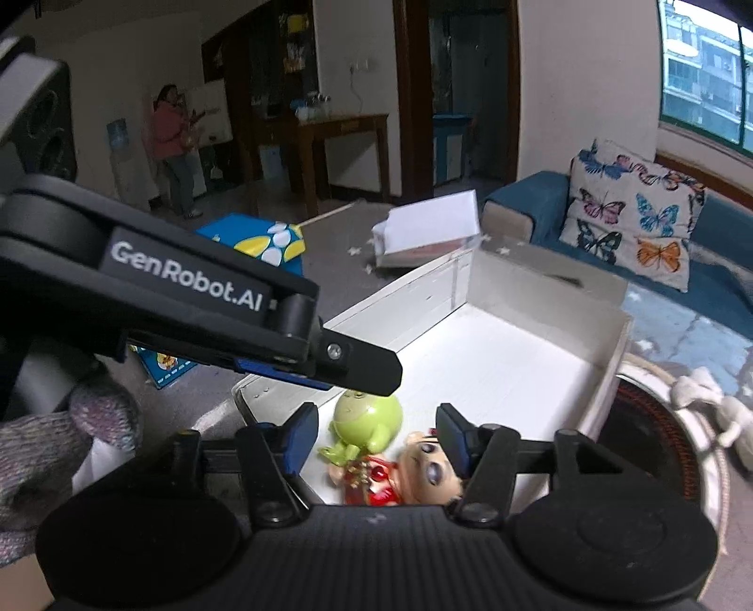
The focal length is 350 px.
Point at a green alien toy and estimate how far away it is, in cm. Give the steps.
Pixel: (364, 423)
Edge pixels: (333, 418), (391, 440)
Size in pixels = sqrt((391 - 333)^2 + (440 - 418)^2) = 62 px
Real size: about 4.1 cm
Distance = focal length * real size / size in pixels = 350 * 4.1 / 62 = 23.1 cm
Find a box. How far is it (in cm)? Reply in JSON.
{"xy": [506, 342], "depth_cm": 33.9}
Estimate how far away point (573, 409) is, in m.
0.262
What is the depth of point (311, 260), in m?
0.525
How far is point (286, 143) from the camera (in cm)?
188.9
